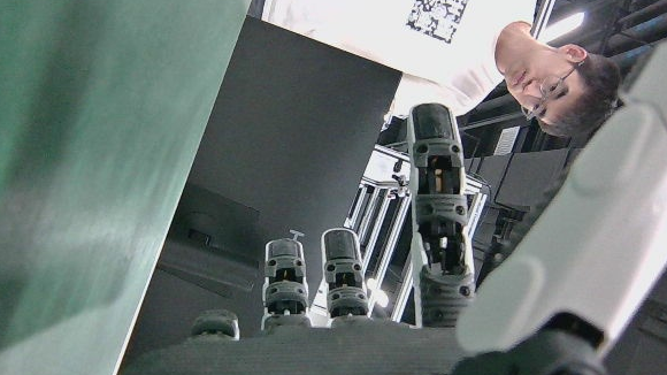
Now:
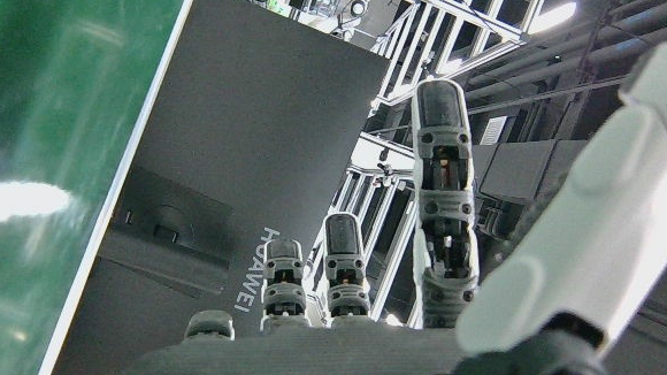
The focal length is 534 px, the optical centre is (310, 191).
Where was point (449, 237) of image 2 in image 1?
moved
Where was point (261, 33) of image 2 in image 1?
[283, 52]
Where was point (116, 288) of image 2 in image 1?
[153, 289]
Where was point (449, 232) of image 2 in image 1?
moved
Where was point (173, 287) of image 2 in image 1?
[205, 287]
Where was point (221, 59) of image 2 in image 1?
[246, 76]
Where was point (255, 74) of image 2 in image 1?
[278, 89]
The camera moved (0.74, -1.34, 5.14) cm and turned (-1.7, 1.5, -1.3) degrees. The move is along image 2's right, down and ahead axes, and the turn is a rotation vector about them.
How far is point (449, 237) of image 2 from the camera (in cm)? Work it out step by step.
Same point in image 1: it moved, so can't triangulate
Depth: about 17.4 cm
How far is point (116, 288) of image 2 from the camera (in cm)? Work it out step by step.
Same point in image 1: (153, 289)
Lens distortion: small
Corrected for the turn = (153, 289) rotated by (1.7, -1.5, 1.3) degrees = (136, 270)
Parallax in x = 136 - 116 = 20 px
Pixels from centre = 136 - 310 = -174 px
Depth = (focal length * move right - pixels from centre * move ahead) / parallax = (534 * 0.74 - (-174) * 5.14) / 20 = (395.16 - (-894.36)) / 20 = 1289.52 / 20 = 64.5 cm
